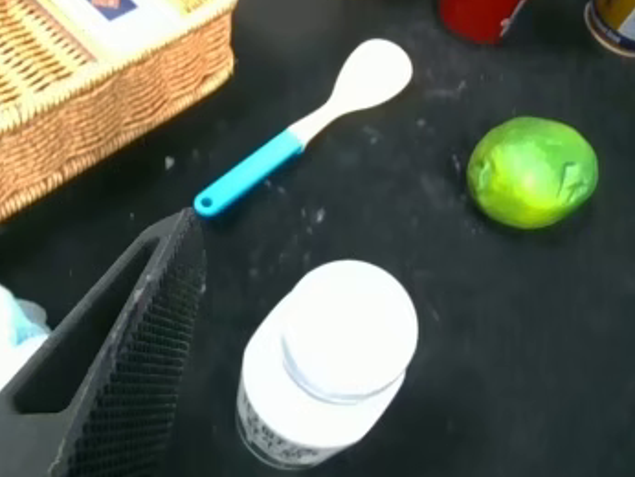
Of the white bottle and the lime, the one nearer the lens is the white bottle.
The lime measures 2.7 inches across.
